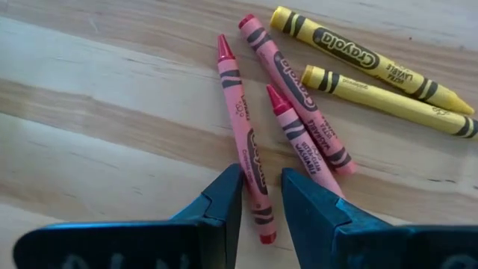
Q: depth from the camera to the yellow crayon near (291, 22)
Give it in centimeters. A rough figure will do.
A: Close to 9 cm.
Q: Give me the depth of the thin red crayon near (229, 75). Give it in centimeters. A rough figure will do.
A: The camera is 9 cm from the thin red crayon near (229, 75).
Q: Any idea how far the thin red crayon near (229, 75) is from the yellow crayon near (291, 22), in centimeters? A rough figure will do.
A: Just about 3 cm.
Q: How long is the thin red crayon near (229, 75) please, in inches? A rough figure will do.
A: close to 3 in
